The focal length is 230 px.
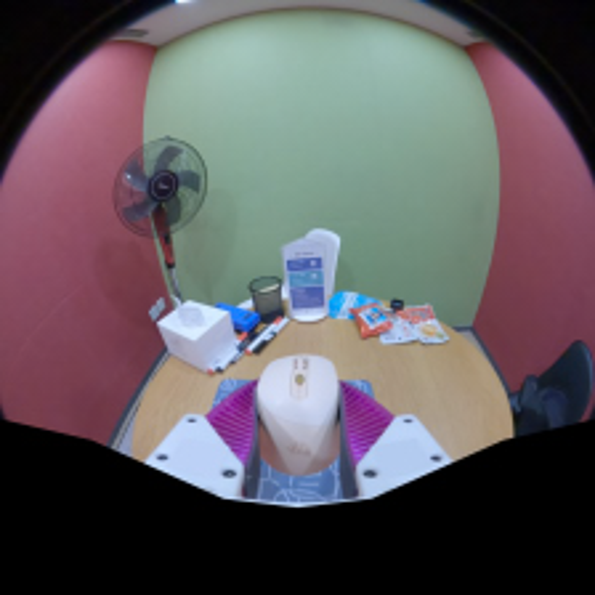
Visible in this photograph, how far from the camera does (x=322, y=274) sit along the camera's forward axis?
0.58 metres

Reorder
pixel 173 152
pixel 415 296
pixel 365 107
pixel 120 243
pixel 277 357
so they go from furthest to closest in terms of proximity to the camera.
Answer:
pixel 415 296 > pixel 120 243 > pixel 365 107 > pixel 173 152 > pixel 277 357

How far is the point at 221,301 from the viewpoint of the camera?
158.6 centimetres

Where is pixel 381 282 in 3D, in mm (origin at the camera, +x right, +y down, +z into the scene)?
(535, -89, 1430)

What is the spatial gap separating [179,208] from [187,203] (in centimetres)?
4.5

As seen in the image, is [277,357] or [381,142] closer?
[277,357]

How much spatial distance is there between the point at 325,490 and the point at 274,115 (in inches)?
58.26

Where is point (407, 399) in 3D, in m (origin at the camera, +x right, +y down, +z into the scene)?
(0.208, 0.195, 0.374)

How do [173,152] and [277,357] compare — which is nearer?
[277,357]

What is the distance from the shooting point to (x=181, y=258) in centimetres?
145.0

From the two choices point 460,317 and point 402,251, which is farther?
point 460,317

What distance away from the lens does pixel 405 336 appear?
52.7cm

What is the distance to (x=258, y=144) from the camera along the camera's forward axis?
1077mm

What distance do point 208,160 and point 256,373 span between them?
124.7 cm

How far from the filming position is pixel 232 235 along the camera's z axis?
1356 millimetres

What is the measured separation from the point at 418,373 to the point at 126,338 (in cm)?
150.0

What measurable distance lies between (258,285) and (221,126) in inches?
42.33

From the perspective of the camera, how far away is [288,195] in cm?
121.9

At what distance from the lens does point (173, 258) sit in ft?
3.46

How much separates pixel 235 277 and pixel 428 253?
4.174ft

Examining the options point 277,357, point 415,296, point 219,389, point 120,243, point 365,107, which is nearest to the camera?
point 219,389

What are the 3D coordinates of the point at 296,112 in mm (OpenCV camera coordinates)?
(-10, -1001, 968)

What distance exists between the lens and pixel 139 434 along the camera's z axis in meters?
0.30
